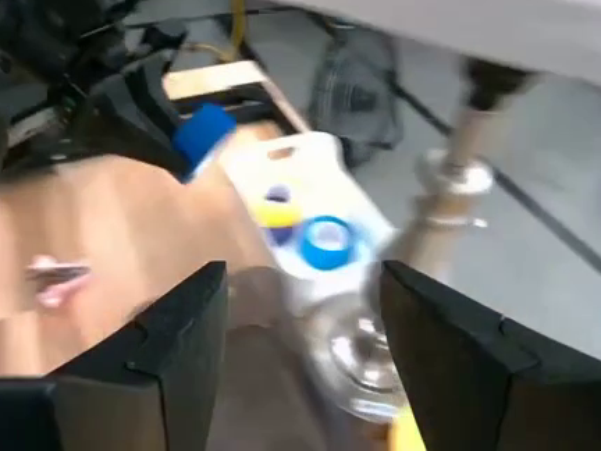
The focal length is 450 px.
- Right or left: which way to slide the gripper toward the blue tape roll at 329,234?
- Right.
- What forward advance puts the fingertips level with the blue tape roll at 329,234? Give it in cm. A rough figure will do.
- 34 cm.
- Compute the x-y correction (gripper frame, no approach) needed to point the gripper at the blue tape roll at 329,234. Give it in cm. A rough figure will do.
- Right by 5 cm, then down by 15 cm.
